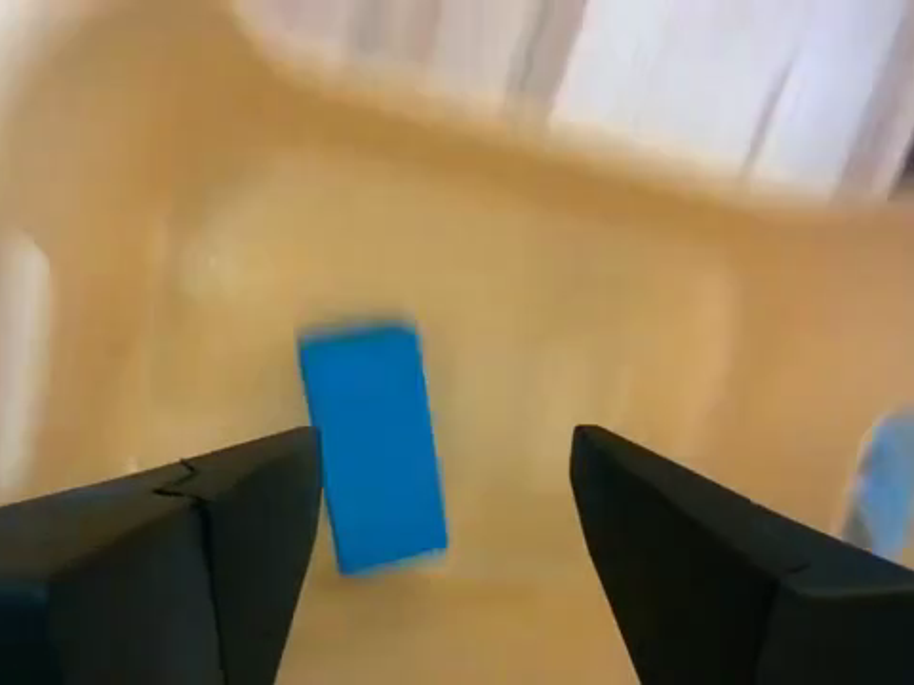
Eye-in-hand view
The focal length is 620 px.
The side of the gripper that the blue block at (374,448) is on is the left.
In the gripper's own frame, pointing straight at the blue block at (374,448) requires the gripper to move down.
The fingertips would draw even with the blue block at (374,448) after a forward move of 4.8 cm.
